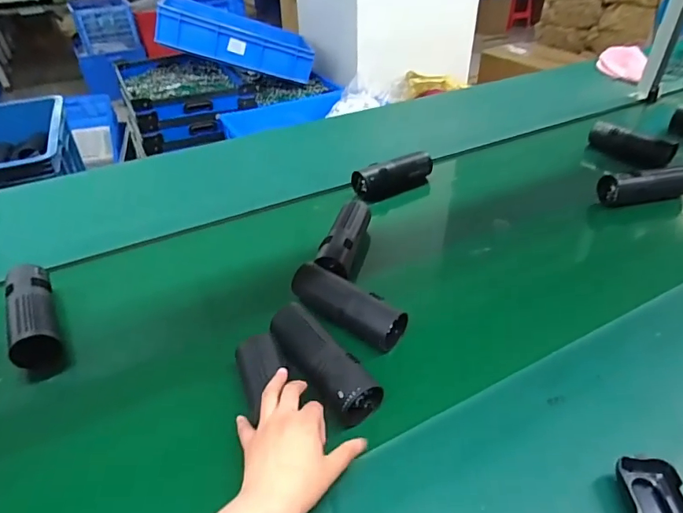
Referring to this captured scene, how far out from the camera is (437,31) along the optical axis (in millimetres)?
2093

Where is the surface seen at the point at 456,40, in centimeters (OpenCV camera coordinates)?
(54.5, -102.2, 212.9)

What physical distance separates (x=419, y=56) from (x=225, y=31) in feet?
2.890

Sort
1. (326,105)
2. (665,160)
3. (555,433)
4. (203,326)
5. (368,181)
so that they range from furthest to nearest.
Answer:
(326,105) > (665,160) > (368,181) > (203,326) > (555,433)

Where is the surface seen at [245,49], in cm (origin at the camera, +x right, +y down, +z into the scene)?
(-41.5, -89.8, 195.6)

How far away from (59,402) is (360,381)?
36.8 cm

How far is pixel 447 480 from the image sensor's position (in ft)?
1.437

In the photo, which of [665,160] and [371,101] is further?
[371,101]

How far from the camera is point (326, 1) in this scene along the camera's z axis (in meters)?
2.141

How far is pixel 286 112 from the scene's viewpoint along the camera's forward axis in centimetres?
192.1

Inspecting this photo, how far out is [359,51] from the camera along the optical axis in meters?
1.981

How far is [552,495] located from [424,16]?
2.097 m

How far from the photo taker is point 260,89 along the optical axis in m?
2.134

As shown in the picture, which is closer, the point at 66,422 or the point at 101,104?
the point at 66,422

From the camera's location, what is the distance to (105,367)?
0.599 m

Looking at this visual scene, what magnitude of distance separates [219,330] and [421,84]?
1.703 meters

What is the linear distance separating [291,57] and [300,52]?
0.048 m

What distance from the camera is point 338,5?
2.045m

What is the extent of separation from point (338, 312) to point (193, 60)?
2068 millimetres

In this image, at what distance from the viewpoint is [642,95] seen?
1276 mm

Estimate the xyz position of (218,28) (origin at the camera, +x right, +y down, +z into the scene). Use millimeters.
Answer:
(-519, -959, 1896)

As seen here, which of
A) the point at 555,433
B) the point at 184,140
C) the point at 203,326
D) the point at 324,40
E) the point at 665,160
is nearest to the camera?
the point at 555,433

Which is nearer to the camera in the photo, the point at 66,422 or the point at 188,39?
the point at 66,422
